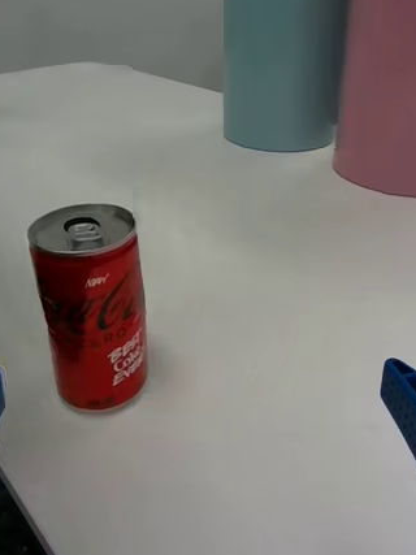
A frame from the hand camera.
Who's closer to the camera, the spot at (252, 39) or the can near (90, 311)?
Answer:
The can near (90, 311).
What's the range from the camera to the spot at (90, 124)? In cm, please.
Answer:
Approx. 71.7 cm.
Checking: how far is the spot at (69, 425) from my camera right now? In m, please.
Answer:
Approx. 0.274 m.
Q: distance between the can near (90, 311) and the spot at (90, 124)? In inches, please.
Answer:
Approx. 21.4 in.
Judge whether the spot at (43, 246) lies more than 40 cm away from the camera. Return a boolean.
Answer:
False
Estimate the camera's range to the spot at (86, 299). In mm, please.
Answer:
Approx. 238 mm.
